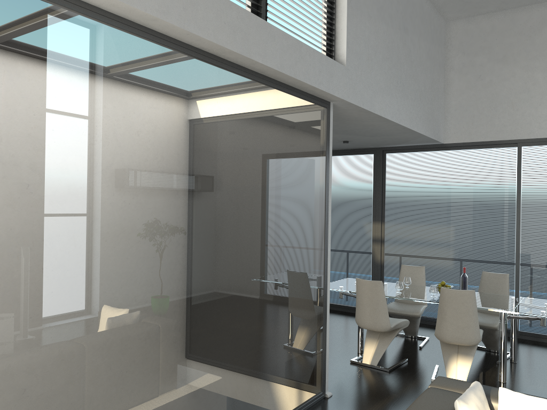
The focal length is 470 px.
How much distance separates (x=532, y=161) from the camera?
6349 mm

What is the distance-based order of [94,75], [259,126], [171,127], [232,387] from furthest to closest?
1. [259,126]
2. [232,387]
3. [171,127]
4. [94,75]

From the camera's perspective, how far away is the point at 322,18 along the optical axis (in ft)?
13.9

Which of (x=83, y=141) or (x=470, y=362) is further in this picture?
(x=470, y=362)

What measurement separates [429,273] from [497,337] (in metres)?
1.66

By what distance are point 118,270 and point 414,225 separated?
5634 millimetres

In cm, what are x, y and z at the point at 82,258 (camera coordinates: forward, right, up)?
(227, -91, -25)

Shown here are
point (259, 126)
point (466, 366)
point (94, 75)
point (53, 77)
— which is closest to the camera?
point (53, 77)

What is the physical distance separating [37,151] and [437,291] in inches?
177

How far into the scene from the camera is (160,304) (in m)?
2.68

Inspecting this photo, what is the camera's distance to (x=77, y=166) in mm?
2241

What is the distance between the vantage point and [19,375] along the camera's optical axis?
6.65ft

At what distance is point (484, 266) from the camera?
6695 mm

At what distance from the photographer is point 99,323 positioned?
2348 mm

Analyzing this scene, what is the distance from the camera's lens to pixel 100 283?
235 cm

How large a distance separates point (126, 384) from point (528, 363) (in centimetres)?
474

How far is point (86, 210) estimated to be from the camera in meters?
2.28

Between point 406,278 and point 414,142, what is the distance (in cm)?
214

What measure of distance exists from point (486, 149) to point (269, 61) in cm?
459

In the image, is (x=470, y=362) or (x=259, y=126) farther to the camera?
(x=470, y=362)

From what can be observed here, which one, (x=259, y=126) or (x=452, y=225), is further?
(x=452, y=225)

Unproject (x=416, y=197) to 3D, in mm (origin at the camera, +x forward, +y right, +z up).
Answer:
(7247, 2186, 110)

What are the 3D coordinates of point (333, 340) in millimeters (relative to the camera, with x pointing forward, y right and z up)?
(6146, 780, -1764)
